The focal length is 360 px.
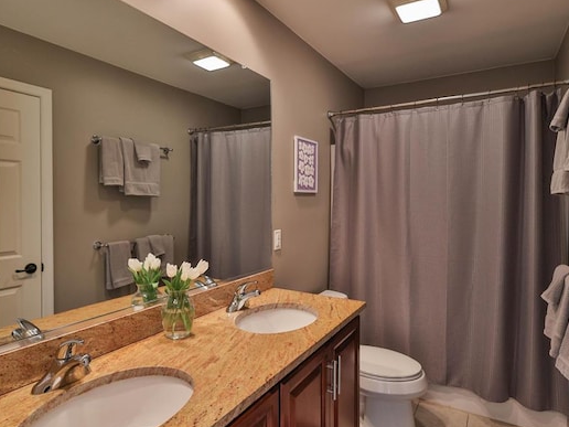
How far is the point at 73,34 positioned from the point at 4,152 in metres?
0.46

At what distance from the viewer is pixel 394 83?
3.08 m

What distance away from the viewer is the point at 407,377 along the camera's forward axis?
196 centimetres

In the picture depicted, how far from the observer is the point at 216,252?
5.72 feet

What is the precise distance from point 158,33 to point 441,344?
2.37m

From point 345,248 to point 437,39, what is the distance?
60.2 inches

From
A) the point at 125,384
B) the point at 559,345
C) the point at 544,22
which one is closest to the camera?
the point at 125,384

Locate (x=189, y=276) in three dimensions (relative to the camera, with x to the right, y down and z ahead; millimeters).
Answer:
(-357, 236, 1362)

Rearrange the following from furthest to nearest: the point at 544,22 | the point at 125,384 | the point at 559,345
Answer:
the point at 544,22, the point at 559,345, the point at 125,384

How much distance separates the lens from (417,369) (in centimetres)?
203

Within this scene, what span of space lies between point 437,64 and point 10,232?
280cm

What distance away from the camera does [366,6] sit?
6.29ft

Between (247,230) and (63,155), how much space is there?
0.96 metres

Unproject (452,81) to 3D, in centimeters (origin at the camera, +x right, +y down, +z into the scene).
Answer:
(138, -109, 288)

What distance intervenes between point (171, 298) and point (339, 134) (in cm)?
177

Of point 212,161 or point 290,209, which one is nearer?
point 212,161

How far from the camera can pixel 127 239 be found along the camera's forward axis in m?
1.36

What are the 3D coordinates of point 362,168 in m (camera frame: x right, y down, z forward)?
(0.56, -0.32, 2.54)

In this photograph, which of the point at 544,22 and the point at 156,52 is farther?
the point at 544,22

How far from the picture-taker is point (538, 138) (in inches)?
78.4

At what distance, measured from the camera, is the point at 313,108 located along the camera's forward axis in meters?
2.43

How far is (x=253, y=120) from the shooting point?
192cm

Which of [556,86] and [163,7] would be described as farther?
[556,86]
